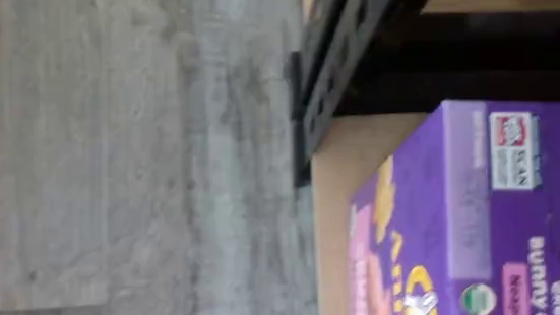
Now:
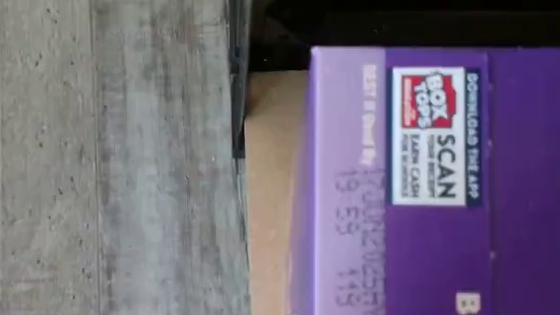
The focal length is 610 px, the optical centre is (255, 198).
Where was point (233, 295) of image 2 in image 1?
[295, 300]
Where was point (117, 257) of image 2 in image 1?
[200, 268]
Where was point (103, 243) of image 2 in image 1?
[188, 257]
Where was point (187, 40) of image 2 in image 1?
[255, 92]
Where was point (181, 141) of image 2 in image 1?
[251, 174]
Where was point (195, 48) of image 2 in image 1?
[262, 99]
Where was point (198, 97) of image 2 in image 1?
[265, 138]
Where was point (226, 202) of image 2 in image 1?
[288, 224]
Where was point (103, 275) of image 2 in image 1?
[188, 283]
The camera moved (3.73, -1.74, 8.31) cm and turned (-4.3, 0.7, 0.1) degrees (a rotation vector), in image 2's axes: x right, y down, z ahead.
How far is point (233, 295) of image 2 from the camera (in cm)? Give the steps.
In image 1: (295, 300)
Lens distortion: small
Corrected for the turn = (295, 300) rotated by (4.3, -0.7, -0.1) degrees = (287, 253)
Disparity in x = 287 − 233 = 54 px
Pixels from centre = 287 − 255 = 32 px
Depth = (focal length × move right − pixels from centre × move ahead) / disparity = (610 × 3.73 − 32 × 8.31) / 54 = (2275.3 − 265.92) / 54 = 2009.38 / 54 = 37.2 cm
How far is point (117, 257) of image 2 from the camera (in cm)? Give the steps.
In image 1: (200, 268)
Lens distortion: small
Corrected for the turn = (200, 268) rotated by (4.3, -0.7, -0.1) degrees = (193, 222)
Disparity in x = 193 − 117 = 76 px
Pixels from centre = 193 − 255 = -62 px
Depth = (focal length × move right − pixels from centre × move ahead) / disparity = (610 × 3.73 − (-62) × 8.31) / 76 = (2275.3 − (-515.22)) / 76 = 2790.52 / 76 = 36.7 cm
